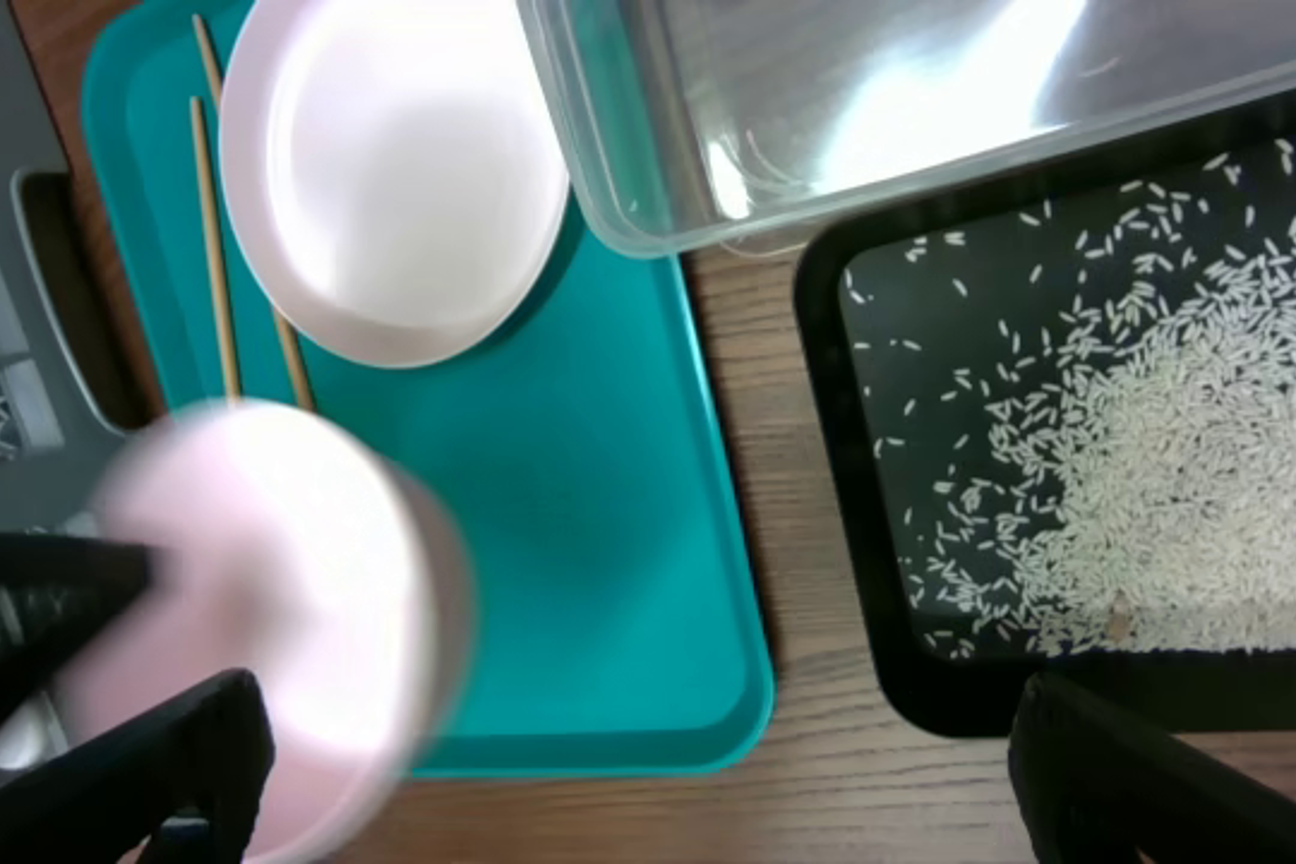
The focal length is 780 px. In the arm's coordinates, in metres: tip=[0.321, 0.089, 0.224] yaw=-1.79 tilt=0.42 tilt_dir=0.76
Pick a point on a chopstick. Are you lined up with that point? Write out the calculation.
Chopstick: at (298, 373)
Going straight down, the gripper lands at: (840, 409)
Error right in the picture ≈ -0.271 m
Error up in the picture ≈ 0.000 m
Picture right, in the arm's axes = (cos(yaw), sin(yaw)) = (cos(-1.79), sin(-1.79)) = (-0.217, -0.976)
Picture up, in the arm's axes = (-sin(yaw), cos(yaw)) = (0.976, -0.217)
Move = error right × picture right + error up × picture up = -0.271 × (-0.217, -0.976) + 0.000 × (0.976, -0.217) = (0.059, 0.264) m
New position = tip + move = (0.321, 0.089) + (0.059, 0.264) = (0.380, 0.353) m
Length of the move = √(0.059² + 0.264²) = 0.271 m
Lined up (within 0.02 m)? 0.271 ≥ 0.02, so no
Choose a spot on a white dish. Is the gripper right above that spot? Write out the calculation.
White dish: at (394, 176)
Going straight down, the gripper lands at: (840, 409)
Error right in the picture ≈ -0.203 m
Error up in the picture ≈ 0.094 m
Picture right, in the arm's axes = (cos(yaw), sin(yaw)) = (cos(-1.79), sin(-1.79)) = (-0.217, -0.976)
Picture up, in the arm's axes = (-sin(yaw), cos(yaw)) = (0.976, -0.217)
Move = error right × picture right + error up × picture up = -0.203 × (-0.217, -0.976) + 0.094 × (0.976, -0.217) = (0.136, 0.178) m
New position = tip + move = (0.321, 0.089) + (0.136, 0.178) = (0.457, 0.267) m
Length of the move = √(0.136² + 0.178²) = 0.224 m
Lined up (within 0.02 m)? 0.224 ≥ 0.02, so no
